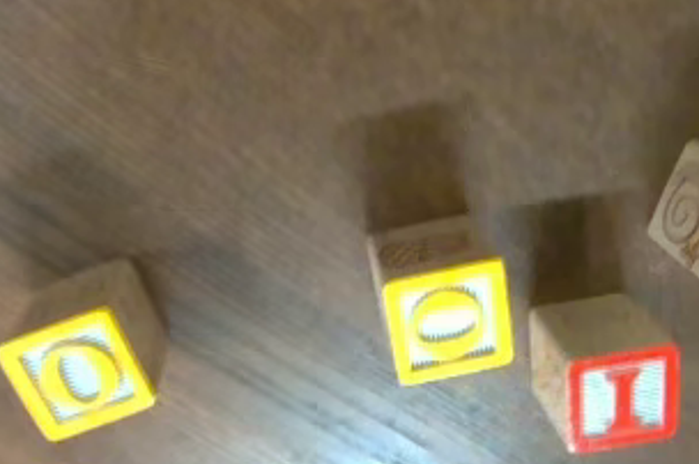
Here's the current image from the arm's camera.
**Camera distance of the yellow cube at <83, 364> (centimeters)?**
18.3 centimeters.

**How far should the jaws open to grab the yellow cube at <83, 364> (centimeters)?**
Looks like 4.1 centimeters.

